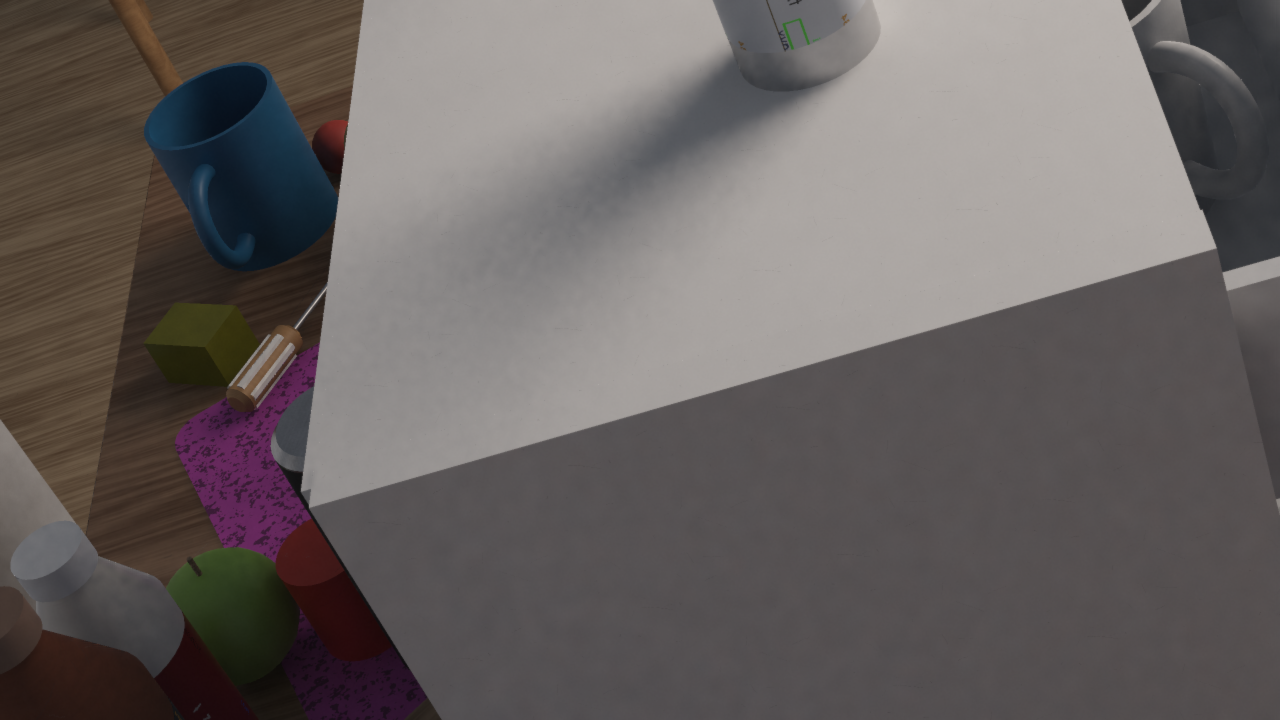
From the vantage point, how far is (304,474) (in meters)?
0.634

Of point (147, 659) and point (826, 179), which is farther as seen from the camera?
point (147, 659)

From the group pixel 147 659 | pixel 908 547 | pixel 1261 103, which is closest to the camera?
pixel 908 547

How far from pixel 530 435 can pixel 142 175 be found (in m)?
2.290

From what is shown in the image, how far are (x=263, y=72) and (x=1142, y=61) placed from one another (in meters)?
0.664

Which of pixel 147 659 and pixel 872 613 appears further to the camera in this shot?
pixel 147 659

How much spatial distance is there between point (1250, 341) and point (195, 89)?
29.30 inches

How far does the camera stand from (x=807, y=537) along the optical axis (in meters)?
0.634

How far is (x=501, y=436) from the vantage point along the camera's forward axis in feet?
2.019

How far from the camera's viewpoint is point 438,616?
25.61 inches

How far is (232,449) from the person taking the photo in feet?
3.635

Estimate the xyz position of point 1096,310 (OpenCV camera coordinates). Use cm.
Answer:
(12.0, -1.3, 58.4)

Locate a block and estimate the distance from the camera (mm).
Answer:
(201, 344), 1135 mm

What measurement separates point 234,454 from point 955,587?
21.32 inches

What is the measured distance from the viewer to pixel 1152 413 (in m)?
0.608

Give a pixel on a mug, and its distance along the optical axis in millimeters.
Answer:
(242,169), 1182 millimeters

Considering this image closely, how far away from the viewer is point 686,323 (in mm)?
625

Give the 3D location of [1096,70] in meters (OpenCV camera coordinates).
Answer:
(0.132, -0.084, 0.646)

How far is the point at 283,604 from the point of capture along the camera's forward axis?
0.956 m
